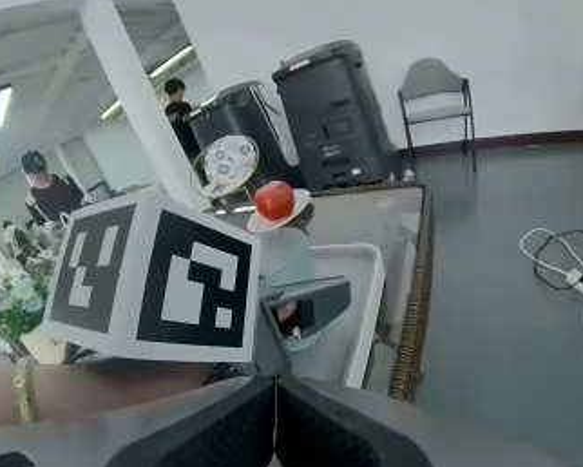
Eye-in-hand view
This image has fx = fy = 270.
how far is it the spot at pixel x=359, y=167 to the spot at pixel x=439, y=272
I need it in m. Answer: Straight line: 0.843 m.
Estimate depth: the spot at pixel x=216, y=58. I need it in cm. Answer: Its depth is about 235.7 cm.
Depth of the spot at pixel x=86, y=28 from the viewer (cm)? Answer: The spot at pixel x=86, y=28 sits about 157.6 cm away.
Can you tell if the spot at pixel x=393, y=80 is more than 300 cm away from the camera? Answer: nope
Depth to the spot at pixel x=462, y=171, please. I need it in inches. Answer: 69.0 in, roughly.
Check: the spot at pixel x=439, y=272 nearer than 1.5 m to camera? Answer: yep
